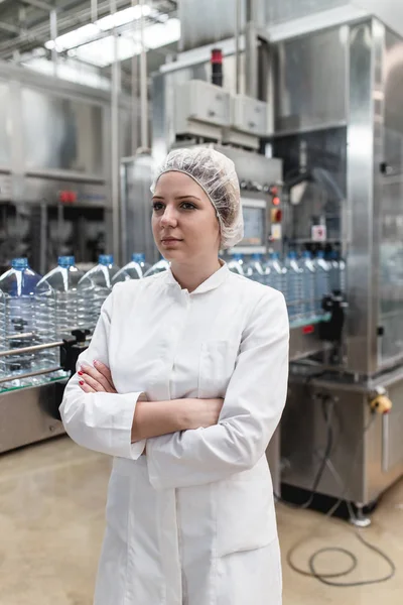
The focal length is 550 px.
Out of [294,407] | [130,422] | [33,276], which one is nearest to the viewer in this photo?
[130,422]

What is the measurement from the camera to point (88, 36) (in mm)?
4906

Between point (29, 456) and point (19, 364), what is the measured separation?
2313mm

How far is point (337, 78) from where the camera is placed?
258 centimetres

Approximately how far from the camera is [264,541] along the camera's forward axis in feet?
3.84

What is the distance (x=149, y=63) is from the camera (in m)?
6.07

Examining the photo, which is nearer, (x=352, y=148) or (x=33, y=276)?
(x=33, y=276)

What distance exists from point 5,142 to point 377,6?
6.91 feet

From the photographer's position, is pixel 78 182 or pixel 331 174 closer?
pixel 331 174

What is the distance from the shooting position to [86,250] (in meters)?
3.74

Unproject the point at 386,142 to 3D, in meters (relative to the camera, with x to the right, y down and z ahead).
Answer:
(0.89, -0.77, 2.68)

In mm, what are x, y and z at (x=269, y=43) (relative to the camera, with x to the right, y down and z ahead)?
(343, -1304, 2793)

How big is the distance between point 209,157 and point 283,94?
70.9 inches

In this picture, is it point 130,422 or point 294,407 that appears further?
point 294,407

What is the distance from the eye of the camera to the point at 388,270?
9.09ft

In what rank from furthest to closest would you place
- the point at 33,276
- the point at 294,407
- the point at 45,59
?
the point at 45,59 → the point at 294,407 → the point at 33,276

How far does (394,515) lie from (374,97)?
6.56ft

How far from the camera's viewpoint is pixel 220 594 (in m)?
1.11

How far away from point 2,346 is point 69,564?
4.43ft

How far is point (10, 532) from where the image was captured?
2.62 meters

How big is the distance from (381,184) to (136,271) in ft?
4.18

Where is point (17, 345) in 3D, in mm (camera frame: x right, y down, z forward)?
(-511, 119, 1537)

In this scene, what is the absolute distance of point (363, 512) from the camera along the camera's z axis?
275cm
